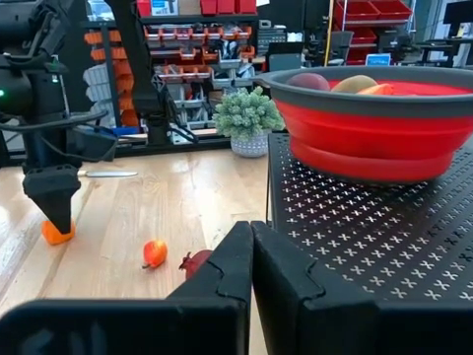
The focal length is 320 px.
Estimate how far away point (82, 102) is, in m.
4.082
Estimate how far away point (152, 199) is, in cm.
55.3
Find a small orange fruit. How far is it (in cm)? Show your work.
Location: (155, 248)
Opposite edges: (155, 240), (155, 267)
Size in the image = 267 - 240 = 27 px
Physical size ~ 3.3 cm
Depth = focal length * physical size / size in the image = 320 * 3.3 / 27 = 39.1 cm
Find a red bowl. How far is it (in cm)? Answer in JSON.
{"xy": [374, 138], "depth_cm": 22.8}
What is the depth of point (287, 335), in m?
0.066
